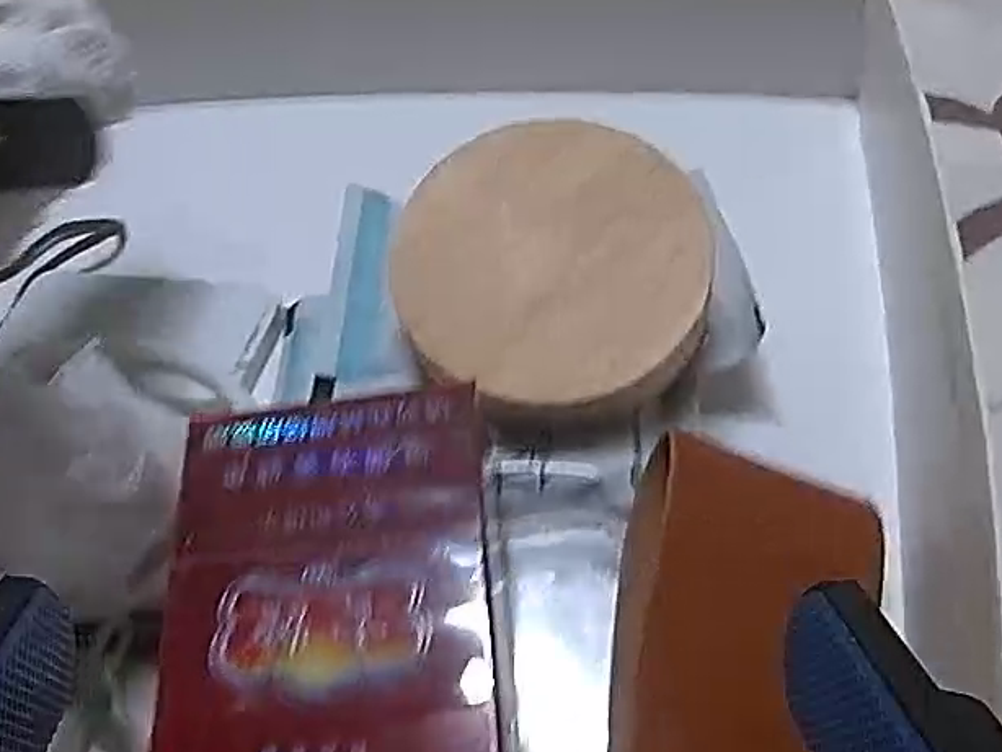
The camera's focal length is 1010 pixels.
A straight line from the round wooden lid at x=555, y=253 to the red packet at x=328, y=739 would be 10.7 centimetres long.
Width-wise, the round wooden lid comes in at 6.6 centimetres.
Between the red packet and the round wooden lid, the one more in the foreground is the red packet.
